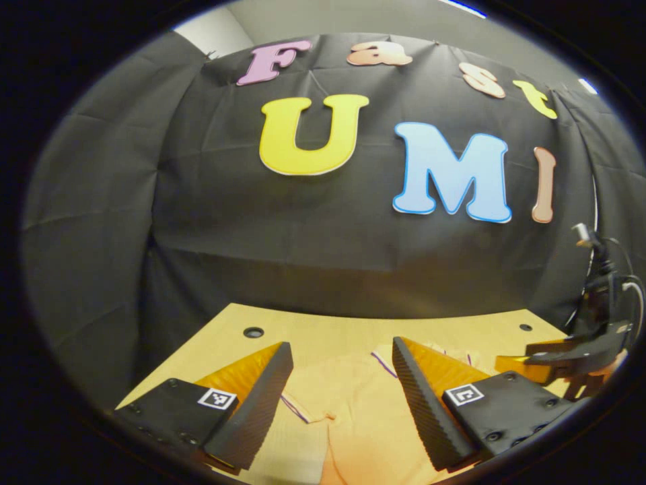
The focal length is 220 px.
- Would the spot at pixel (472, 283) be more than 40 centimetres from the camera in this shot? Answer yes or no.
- yes
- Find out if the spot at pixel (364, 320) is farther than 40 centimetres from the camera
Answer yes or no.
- yes
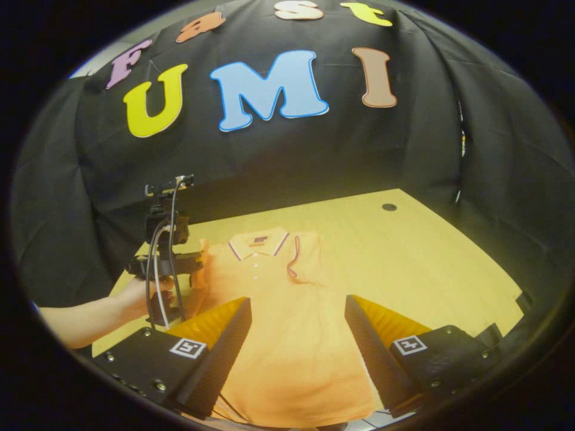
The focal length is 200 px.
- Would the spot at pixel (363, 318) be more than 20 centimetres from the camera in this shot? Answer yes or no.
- no
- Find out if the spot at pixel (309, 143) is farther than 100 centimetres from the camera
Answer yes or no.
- no
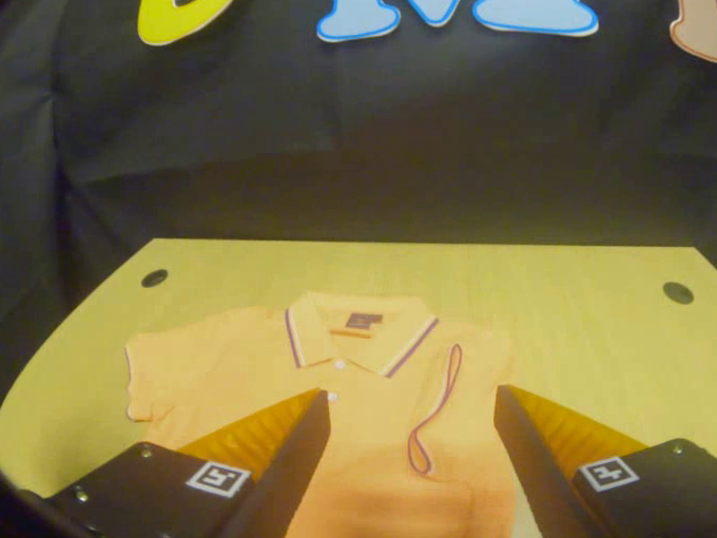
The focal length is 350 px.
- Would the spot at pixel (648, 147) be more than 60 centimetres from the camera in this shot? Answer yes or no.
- no
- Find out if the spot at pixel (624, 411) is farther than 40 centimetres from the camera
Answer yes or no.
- no
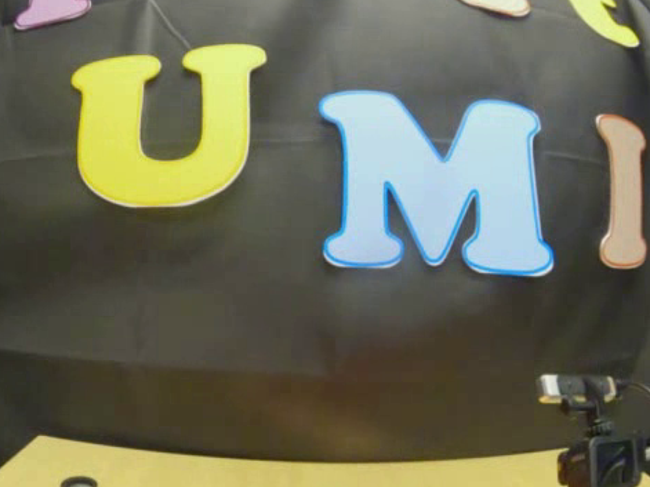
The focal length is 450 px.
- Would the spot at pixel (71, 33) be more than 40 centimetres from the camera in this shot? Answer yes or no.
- yes
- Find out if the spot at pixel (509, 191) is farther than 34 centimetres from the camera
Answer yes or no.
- yes
